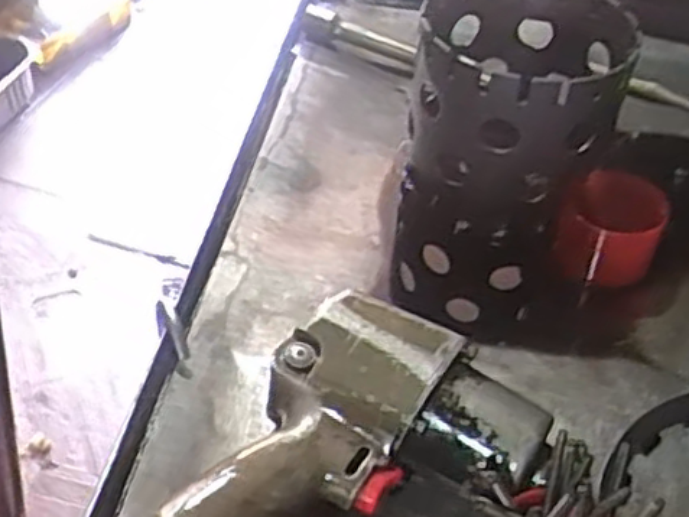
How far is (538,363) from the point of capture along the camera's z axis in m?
0.545

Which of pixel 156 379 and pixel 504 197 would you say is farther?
pixel 504 197

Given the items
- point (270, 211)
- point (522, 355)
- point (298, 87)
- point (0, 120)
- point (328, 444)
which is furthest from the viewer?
point (0, 120)

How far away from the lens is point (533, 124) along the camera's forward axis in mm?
579

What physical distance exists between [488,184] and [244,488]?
0.291 m

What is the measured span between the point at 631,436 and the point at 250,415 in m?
0.217

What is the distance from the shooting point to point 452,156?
0.605m

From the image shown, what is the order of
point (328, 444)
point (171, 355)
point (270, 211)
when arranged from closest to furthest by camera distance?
point (328, 444) → point (171, 355) → point (270, 211)

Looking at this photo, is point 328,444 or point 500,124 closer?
point 328,444

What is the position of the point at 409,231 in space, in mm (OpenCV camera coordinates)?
(50, -21, 694)

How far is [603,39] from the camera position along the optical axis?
0.659 metres

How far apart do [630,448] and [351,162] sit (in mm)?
287

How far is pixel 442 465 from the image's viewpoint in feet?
1.454

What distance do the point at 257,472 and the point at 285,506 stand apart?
0.020m

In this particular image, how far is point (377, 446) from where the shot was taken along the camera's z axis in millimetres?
431

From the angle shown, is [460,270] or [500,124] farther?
[460,270]

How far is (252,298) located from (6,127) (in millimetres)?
1779

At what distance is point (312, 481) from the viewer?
1.380 ft

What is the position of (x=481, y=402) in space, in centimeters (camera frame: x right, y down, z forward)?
(6.8, 7.1, 44.3)

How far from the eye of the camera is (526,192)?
609 millimetres

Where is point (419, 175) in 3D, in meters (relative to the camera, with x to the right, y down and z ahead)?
(0.055, -0.060, 0.650)

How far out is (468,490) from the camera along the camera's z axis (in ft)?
1.441

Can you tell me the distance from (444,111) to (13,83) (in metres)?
1.767
